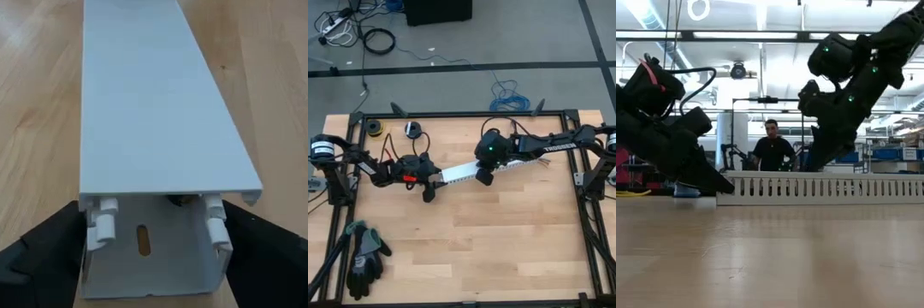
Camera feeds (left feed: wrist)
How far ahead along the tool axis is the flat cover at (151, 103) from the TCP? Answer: Roughly 0.6 cm ahead of the tips.
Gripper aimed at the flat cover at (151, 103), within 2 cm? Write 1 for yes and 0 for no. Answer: 0
